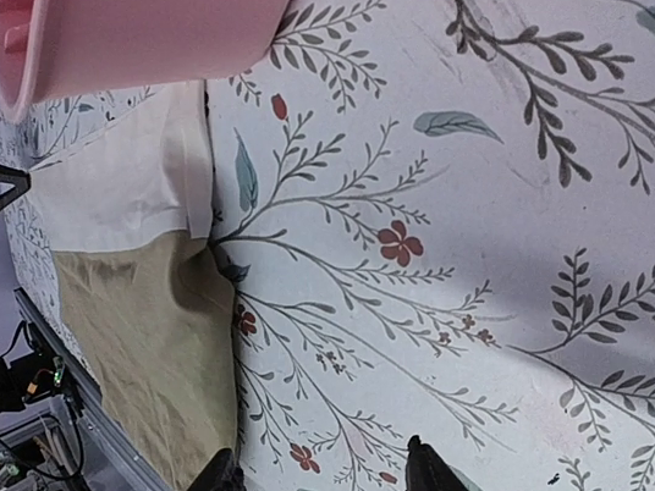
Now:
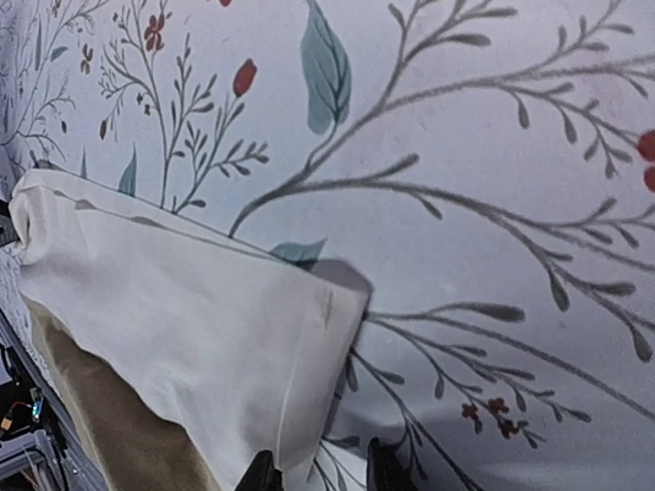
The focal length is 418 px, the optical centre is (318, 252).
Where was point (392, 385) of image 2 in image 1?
[285, 342]
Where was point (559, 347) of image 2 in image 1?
[352, 327]
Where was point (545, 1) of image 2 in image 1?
[339, 160]
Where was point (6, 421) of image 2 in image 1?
[32, 386]
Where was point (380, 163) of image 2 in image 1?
[271, 230]
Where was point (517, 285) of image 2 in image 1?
[330, 295]
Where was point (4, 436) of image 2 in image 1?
[29, 399]
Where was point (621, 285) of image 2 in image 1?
[375, 300]
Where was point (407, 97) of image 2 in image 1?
[281, 200]
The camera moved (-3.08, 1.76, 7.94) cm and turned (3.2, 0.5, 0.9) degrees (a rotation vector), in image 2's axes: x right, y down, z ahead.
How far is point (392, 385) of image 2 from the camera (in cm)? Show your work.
In image 1: (285, 342)
Lens distortion: small
With the camera's turn undone = (285, 342) rotated by (-3.2, -0.5, -0.9) degrees = (282, 367)
Disparity in x = 282 - 392 = -110 px
Pixels from centre = 282 - 318 = -36 px
Depth = (focal length * move right - pixels from centre * move ahead) / disparity = (418 * (-3.08) - (-36) * 7.94) / (-110) = (-1287.44 - (-285.84)) / (-110) = -1001.6 / (-110) = 9.1 cm
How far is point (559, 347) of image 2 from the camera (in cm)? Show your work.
In image 1: (352, 327)
Lens distortion: too large to triangulate
Depth ~ 6.3 cm
